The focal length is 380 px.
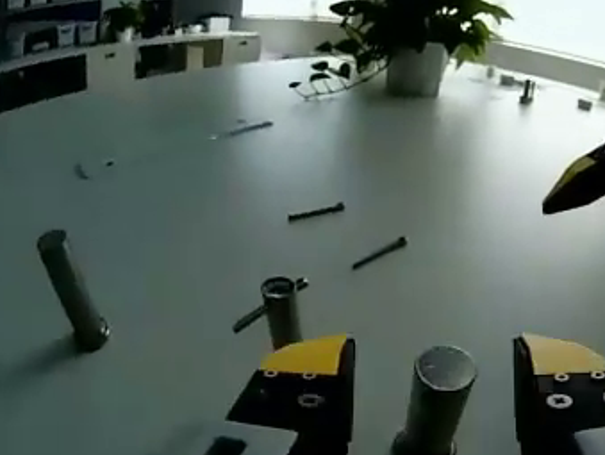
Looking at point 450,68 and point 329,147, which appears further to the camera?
point 450,68

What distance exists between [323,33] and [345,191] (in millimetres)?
3214

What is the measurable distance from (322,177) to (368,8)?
20.01 inches

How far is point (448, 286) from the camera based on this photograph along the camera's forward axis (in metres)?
0.234

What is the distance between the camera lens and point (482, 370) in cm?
17.2

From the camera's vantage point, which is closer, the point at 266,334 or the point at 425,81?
the point at 266,334

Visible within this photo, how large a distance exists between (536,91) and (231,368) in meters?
1.288

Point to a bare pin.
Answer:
(70, 289)

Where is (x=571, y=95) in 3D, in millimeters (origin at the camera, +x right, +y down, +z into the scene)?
(989, -490, 1083)

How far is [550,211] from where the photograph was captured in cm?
19.6

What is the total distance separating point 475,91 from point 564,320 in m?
0.895

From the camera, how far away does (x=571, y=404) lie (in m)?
0.065

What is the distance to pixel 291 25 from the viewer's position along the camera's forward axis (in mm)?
3341

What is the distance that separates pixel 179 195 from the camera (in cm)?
34.9

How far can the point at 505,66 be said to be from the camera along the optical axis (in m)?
1.986

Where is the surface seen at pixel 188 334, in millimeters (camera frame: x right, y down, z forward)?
(-68, 61, 205)

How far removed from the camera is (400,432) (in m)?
0.147

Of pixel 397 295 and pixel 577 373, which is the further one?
pixel 397 295

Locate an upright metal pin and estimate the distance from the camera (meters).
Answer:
(434, 413), 0.106 meters
